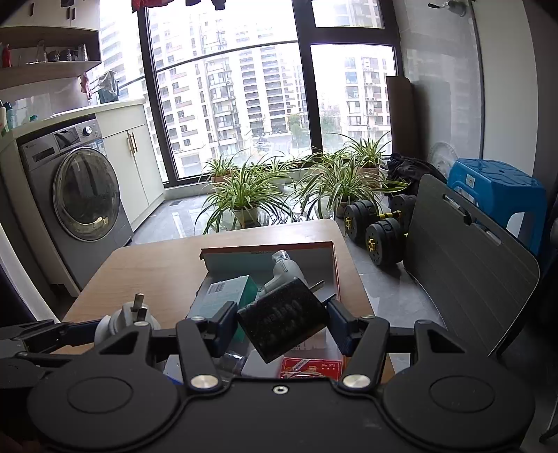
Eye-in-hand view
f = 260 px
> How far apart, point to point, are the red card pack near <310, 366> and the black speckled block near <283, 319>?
Somewhere around 13.1 cm.
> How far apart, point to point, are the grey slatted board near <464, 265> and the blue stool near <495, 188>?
Somewhere around 22.8 cm.
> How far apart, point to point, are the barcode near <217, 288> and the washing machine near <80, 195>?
Somewhere around 114.1 cm.
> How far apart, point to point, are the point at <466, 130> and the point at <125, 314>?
Somewhere around 146.4 cm.
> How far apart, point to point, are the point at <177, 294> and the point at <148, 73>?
Somewhere around 201.3 cm.
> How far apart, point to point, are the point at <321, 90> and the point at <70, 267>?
Somewhere around 191.8 cm.
